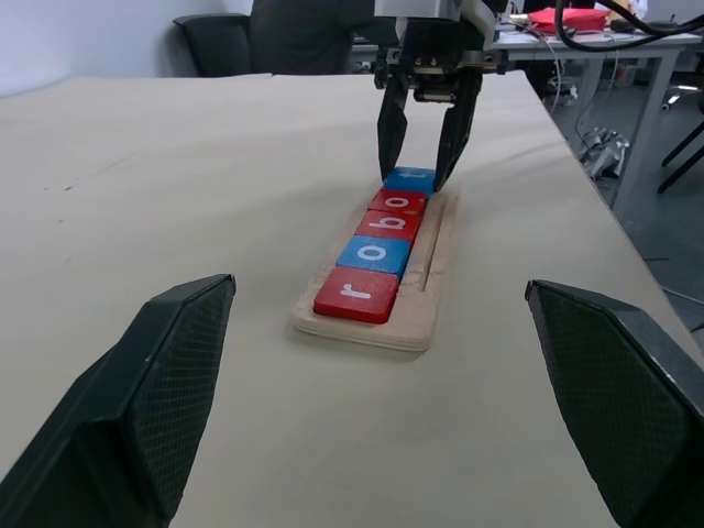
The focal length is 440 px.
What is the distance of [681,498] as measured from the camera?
59 millimetres

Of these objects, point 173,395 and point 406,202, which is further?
point 406,202

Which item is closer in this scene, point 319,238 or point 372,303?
point 372,303

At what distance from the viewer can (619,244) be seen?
24.7cm

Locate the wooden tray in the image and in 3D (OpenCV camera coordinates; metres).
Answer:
(432, 275), at (0.040, 0.004, 0.213)

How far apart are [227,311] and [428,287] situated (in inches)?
4.79

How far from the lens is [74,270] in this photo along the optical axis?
9.45 inches

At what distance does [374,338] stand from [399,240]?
0.232 ft

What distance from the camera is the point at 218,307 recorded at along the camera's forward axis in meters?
0.09

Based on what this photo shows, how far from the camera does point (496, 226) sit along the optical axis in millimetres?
268

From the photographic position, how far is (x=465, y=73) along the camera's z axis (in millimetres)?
273

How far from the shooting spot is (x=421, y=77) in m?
0.28

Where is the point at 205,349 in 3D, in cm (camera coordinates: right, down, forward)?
(-2.8, 1.6, 8.3)

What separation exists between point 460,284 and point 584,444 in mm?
141

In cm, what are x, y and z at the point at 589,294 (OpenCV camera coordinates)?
(4.8, 0.5, 8.6)

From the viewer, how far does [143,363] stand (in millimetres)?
62

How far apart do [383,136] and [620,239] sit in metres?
0.16

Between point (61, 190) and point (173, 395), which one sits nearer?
point (173, 395)
